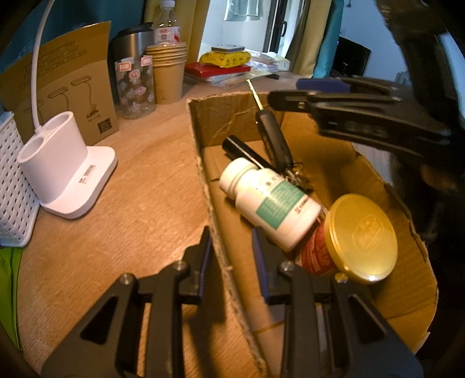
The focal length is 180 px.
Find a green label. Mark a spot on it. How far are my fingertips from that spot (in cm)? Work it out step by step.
Where the fingertips would meet: pixel (230, 234), depth: about 13.1 cm
Green label: pixel (283, 197), depth: about 11.6 cm
Forward = object depth - fingertip depth = 11.6 - 13.1 = -1.5 cm
Right of the fingertips: about 3.5 cm
Down from the fingertips: about -2.8 cm
Total distance = sqrt(forward^2 + right^2 + down^2) = sqrt((-1.5)^2 + 3.5^2 + (-2.8)^2) = 4.7 cm
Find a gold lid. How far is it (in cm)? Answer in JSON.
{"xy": [360, 240], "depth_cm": 7.3}
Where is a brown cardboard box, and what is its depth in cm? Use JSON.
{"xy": [323, 159], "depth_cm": 15.7}
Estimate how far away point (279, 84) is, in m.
0.438
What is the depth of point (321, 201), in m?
0.167
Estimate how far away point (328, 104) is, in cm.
8.5
